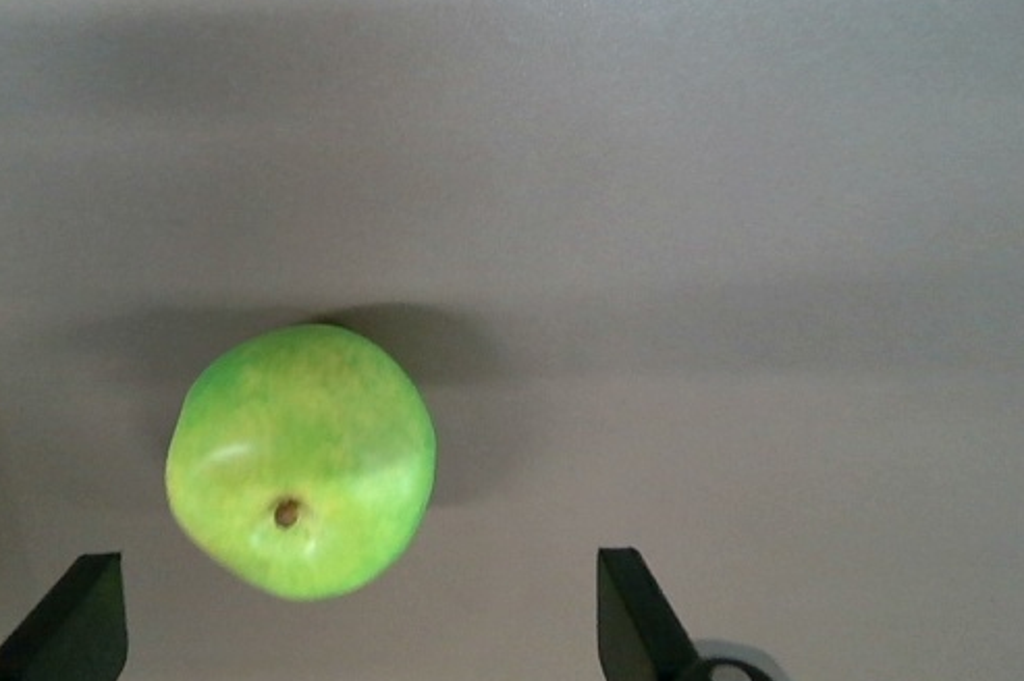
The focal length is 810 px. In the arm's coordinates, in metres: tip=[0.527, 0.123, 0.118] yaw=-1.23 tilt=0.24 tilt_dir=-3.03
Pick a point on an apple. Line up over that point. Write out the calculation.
Apple: at (300, 466)
Going straight down, the gripper lands at: (387, 395)
Gap right in the picture ~ -0.022 m
Gap up in the picture ~ -0.012 m
Picture right, in the arm's axes = (cos(yaw), sin(yaw)) = (cos(-1.23), sin(-1.23)) = (0.334, -0.942)
Picture up, in the arm's axes = (-sin(yaw), cos(yaw)) = (0.942, 0.334)
Move = gap right * picture right + gap up * picture up = -0.022 * (0.334, -0.942) + (-0.012) * (0.942, 0.334) = (-0.019, 0.017) m
Target = tip + move = (0.527, 0.123) + (-0.019, 0.017) = (0.508, 0.140) m
Distance to move = sqrt((-0.019)**2 + 0.017**2) = 0.025 m
Lined up to begin with (within 0.02 m)? 0.025 >= 0.02, so no
